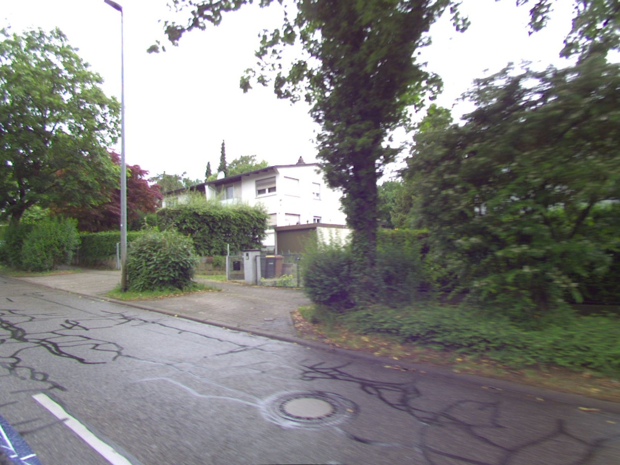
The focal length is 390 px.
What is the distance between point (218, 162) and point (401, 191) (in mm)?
51512

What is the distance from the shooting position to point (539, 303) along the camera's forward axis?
530 cm

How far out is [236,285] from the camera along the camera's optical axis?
45.5 ft

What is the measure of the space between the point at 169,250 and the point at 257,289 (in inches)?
120

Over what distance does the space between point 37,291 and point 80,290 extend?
4.25 feet

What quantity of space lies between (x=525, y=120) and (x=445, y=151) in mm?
1483

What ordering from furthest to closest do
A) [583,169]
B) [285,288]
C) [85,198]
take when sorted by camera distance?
1. [85,198]
2. [285,288]
3. [583,169]

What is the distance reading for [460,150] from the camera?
5.65 m

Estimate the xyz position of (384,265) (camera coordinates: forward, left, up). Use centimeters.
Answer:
(696, -134, -58)

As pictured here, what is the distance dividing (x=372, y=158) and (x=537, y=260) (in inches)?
122

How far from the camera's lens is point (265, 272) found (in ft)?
43.3

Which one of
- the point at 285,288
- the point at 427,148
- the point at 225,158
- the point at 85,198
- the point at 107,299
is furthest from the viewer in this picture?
the point at 225,158

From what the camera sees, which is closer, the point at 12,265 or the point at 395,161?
the point at 395,161

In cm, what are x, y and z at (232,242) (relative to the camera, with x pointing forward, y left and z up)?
(1929, 388, -48)

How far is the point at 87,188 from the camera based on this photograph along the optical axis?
63.6 ft

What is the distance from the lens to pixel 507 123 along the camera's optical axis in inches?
196

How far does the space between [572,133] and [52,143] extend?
2236 cm

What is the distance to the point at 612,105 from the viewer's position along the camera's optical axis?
4.39m

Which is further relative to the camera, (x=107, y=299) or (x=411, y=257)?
(x=107, y=299)

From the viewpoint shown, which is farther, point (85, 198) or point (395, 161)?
point (85, 198)

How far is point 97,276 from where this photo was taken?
1744 centimetres

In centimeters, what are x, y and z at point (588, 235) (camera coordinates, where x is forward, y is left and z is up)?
(534, -380, -3)

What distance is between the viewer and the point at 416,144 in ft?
22.9
